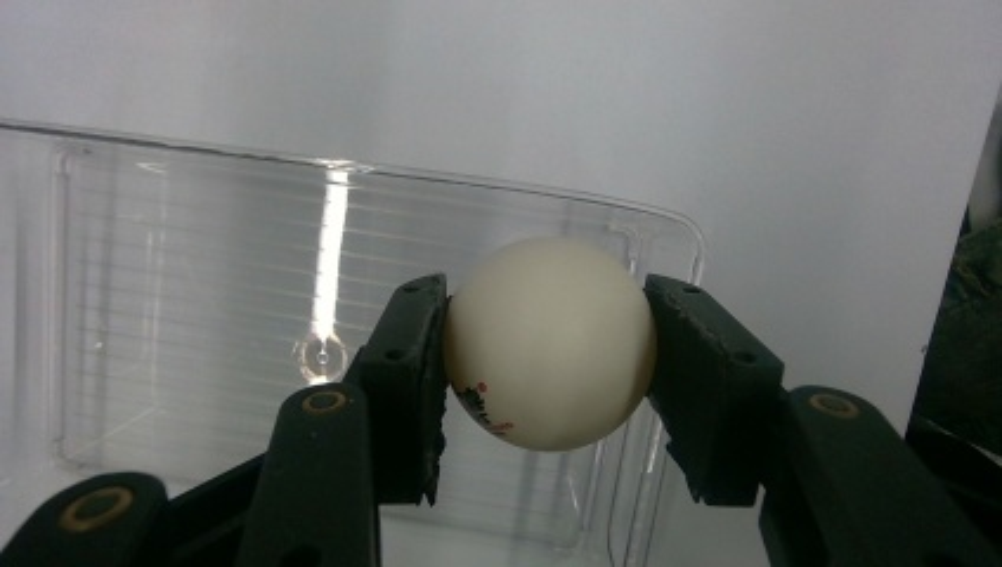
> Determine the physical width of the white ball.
Approximately 3.4 centimetres
